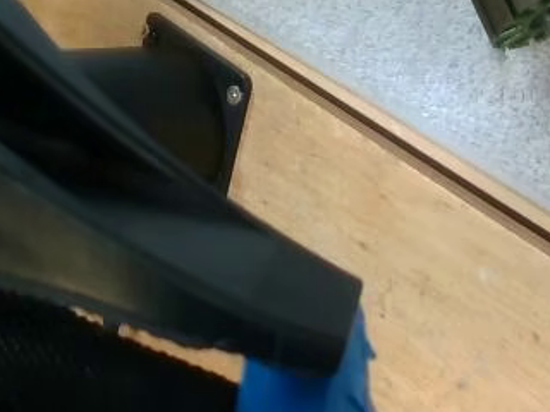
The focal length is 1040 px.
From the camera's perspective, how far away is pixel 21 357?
0.464ft

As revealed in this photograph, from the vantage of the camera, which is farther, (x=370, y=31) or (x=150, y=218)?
(x=370, y=31)

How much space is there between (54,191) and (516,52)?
0.26 metres

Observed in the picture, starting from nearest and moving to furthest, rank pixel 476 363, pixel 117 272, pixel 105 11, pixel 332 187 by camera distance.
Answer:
pixel 117 272 < pixel 476 363 < pixel 332 187 < pixel 105 11

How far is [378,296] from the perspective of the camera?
0.41 metres

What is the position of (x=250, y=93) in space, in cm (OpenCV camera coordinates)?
(-1.1, -4.9, 45.5)

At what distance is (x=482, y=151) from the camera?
0.37 metres

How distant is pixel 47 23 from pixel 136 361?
18.19 inches

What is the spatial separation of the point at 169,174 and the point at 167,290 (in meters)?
0.03

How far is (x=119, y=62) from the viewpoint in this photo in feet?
1.47

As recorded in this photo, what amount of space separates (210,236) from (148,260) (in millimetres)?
15

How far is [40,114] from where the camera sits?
0.14m

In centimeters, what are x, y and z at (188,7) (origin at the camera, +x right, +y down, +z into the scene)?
(-4.0, -9.0, 48.1)

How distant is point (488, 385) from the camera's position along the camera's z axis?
378 millimetres

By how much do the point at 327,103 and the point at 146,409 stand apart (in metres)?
0.30

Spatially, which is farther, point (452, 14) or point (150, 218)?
point (452, 14)

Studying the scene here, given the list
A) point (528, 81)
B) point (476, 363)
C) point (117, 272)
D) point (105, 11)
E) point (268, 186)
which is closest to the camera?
point (117, 272)

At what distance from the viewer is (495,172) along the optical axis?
1.192ft

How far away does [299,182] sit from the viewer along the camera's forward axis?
1.443 ft

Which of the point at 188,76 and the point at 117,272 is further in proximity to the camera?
the point at 188,76

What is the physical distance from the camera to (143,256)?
0.12 metres

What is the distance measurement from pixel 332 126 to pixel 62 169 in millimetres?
289

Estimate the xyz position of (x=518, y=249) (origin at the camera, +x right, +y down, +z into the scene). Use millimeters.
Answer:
(83, 15, 359)
